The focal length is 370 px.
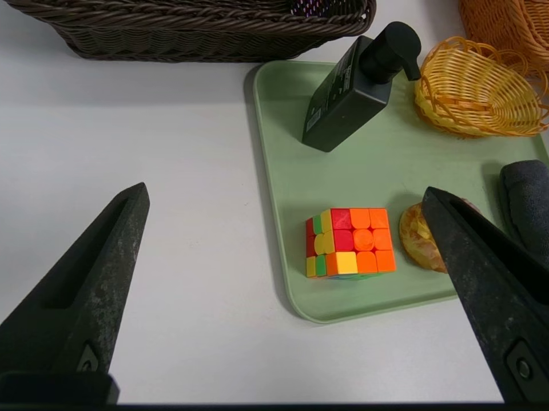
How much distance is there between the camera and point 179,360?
0.958 ft

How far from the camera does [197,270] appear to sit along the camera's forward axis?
31.6cm

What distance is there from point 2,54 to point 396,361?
1.496ft

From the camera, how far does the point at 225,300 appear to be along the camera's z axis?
0.317 metres

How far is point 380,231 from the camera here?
318mm

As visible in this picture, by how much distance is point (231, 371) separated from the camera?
0.991 feet

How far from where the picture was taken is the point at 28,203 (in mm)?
288

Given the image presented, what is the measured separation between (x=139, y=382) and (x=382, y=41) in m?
0.315

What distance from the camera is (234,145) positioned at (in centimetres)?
36.1

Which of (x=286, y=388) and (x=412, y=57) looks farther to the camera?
(x=286, y=388)

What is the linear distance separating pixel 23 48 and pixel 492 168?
0.521 m

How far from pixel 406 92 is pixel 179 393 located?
40.3 centimetres

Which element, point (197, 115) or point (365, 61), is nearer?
point (365, 61)

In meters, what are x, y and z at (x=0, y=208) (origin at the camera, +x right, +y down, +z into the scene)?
(-0.218, 0.003, 0.280)

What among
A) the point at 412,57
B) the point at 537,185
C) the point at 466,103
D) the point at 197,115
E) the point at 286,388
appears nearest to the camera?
the point at 412,57

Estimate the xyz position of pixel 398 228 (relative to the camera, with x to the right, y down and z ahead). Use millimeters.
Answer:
(128, 24, 390)

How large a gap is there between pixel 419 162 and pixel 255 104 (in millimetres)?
198

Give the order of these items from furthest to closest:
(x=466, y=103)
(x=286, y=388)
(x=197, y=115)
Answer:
1. (x=466, y=103)
2. (x=197, y=115)
3. (x=286, y=388)

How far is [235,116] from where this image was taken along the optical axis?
0.370 meters

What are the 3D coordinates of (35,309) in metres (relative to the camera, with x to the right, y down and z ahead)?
(-0.047, 0.020, 0.069)

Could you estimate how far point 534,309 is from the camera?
0.077 meters

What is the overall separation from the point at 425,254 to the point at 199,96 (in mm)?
269

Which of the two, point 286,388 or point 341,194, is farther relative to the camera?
point 341,194
